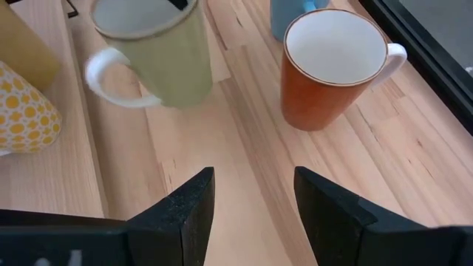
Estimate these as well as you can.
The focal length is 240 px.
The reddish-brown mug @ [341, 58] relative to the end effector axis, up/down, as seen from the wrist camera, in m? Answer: Up by 0.043 m.
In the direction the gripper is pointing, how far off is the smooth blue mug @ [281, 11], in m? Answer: Around 0.268 m.
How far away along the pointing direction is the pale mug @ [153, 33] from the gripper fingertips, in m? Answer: Around 0.108 m.
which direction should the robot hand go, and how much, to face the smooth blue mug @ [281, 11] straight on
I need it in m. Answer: Right by 0.050 m and up by 0.098 m.
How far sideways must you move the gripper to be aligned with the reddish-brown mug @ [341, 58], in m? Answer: Right by 0.085 m.
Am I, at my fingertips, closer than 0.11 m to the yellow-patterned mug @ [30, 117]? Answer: No.
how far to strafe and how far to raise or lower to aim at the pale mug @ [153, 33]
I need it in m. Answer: Left by 0.077 m and up by 0.064 m.
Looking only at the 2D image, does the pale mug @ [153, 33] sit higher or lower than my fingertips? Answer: Higher.
